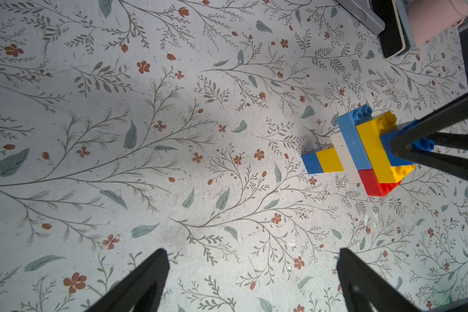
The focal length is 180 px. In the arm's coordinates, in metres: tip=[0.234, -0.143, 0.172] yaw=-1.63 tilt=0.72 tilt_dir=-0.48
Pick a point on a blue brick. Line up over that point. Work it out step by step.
Blue brick: pixel (359, 116)
Going straight down, the gripper lands at: (212, 217)
Gap right in the picture: about 0.137 m
Gap up in the picture: about 0.107 m
Picture right, in the arm's axes = (cos(yaw), sin(yaw)) = (cos(-1.63), sin(-1.63)) = (-0.059, -0.998)
Picture up, in the arm's axes = (-sin(yaw), cos(yaw)) = (0.998, -0.059)
Move = gap right * picture right + gap up * picture up = 0.137 * (-0.059, -0.998) + 0.107 * (0.998, -0.059) = (0.099, -0.143) m
Goal = tip + move = (0.234, -0.143) + (0.099, -0.143) = (0.333, -0.286) m
Distance to move = sqrt(0.099^2 + (-0.143)^2) = 0.174 m
Lined up already (within 0.02 m)? 0.174 >= 0.02, so no
